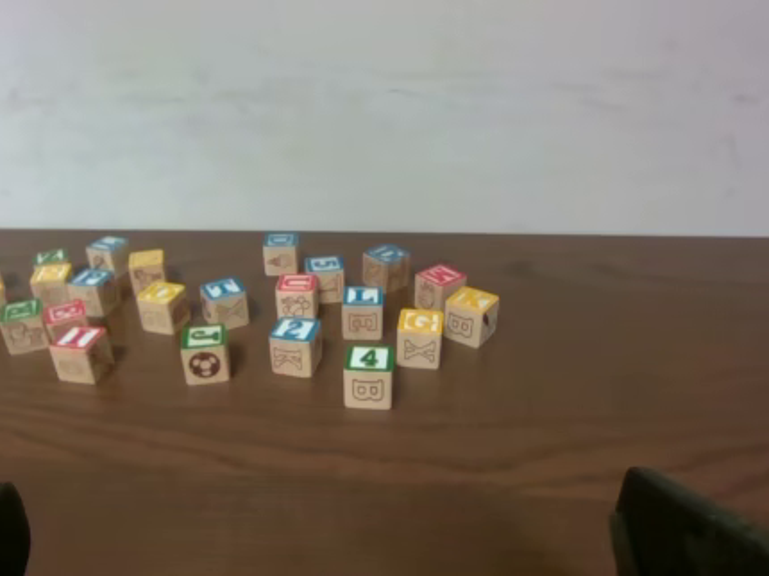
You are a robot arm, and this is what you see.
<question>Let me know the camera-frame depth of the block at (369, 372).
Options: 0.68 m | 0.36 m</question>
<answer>0.36 m</answer>
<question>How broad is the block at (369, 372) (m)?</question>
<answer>0.03 m</answer>
